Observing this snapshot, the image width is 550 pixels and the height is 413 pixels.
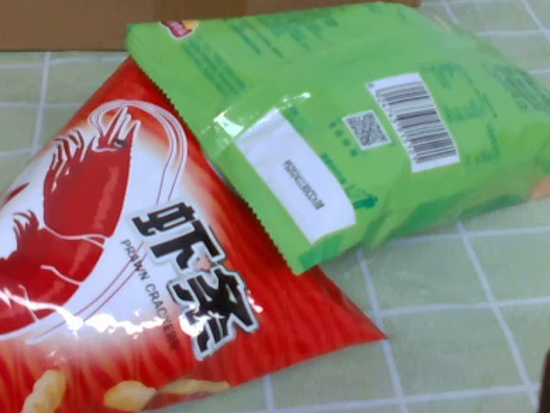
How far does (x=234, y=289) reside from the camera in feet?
1.007

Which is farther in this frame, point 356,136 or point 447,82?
point 447,82

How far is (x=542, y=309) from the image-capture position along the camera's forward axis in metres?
0.365

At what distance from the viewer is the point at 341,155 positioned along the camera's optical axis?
12.09 inches

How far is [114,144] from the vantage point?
0.313 meters

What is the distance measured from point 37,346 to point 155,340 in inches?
1.57

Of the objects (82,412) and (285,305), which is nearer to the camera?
(82,412)

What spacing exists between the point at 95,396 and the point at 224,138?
0.102m

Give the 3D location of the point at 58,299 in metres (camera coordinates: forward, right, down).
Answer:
(0.273, -0.069, 0.030)

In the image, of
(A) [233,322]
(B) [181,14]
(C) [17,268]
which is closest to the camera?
(C) [17,268]

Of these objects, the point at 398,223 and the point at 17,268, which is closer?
the point at 17,268

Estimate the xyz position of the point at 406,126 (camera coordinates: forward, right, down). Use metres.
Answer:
(0.321, 0.050, -0.030)

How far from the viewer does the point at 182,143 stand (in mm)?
318

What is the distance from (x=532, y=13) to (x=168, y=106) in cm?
30.4

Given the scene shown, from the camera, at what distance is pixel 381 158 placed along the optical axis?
31.1cm

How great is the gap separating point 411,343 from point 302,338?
5.2cm

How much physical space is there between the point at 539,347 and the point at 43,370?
198mm

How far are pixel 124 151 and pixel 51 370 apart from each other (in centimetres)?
8.5

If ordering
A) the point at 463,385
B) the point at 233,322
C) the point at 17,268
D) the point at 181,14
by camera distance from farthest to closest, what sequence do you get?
the point at 181,14, the point at 463,385, the point at 233,322, the point at 17,268

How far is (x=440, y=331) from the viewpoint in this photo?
35.4cm

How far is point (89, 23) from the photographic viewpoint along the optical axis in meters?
0.481

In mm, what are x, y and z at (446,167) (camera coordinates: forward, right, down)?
(324, 65, -15)

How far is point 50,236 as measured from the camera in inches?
11.17
